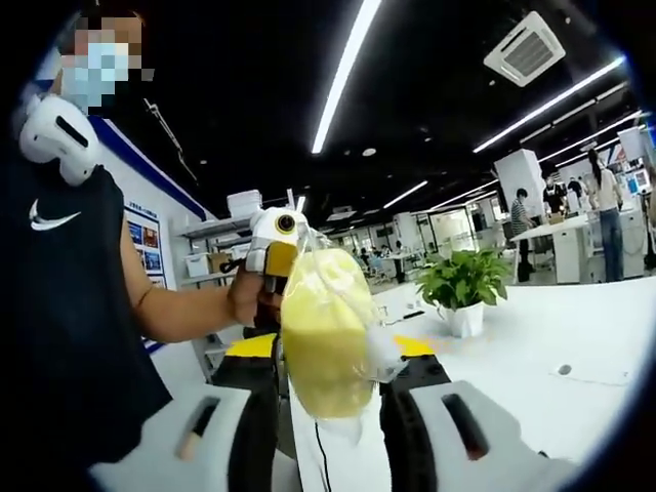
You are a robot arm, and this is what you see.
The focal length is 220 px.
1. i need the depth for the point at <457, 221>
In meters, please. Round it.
Somewhere near 4.87 meters.
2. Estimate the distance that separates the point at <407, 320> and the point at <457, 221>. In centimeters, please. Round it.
Looks like 492 centimeters.
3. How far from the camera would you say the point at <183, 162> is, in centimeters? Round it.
Approximately 229 centimeters.
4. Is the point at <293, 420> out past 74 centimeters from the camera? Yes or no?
No.
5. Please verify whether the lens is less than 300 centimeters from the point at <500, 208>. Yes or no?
No.
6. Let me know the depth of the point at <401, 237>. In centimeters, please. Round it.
The point at <401, 237> sits about 552 centimeters away.
